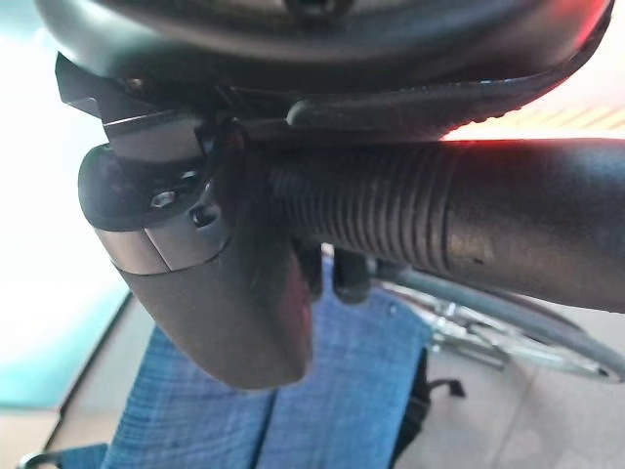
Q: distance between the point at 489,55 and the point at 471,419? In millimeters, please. 758
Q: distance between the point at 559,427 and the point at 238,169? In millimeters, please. 737
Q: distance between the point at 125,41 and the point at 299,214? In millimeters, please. 47
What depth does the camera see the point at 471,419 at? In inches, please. 24.3
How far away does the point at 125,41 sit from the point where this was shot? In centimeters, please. 4.7
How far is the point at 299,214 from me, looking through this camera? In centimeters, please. 7.6
